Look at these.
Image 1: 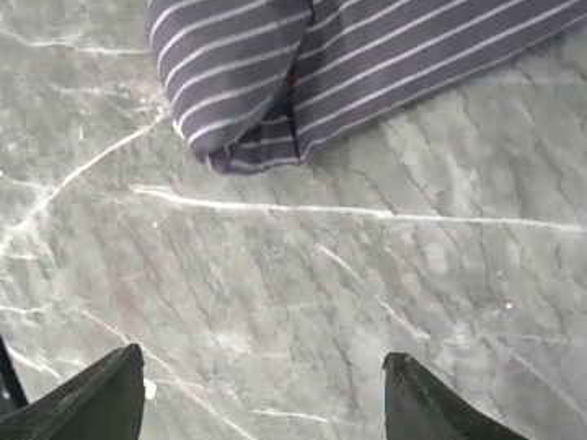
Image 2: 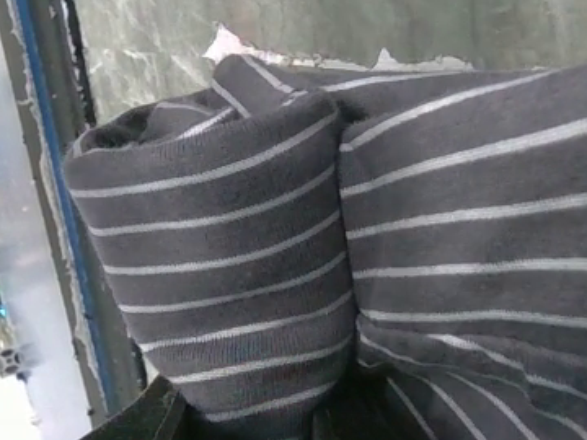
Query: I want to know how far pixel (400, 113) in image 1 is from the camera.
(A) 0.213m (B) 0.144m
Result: A
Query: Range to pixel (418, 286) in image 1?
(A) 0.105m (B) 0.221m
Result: B
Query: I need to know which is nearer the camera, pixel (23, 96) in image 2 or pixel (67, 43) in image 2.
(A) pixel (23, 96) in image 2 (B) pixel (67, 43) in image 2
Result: B
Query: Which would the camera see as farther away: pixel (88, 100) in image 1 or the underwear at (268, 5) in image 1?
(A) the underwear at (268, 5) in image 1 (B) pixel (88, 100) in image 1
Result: B
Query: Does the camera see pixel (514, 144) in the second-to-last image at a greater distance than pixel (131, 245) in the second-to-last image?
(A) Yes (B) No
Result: B
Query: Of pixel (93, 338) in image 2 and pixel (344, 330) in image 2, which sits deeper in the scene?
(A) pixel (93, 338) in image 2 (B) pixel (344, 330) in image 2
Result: A
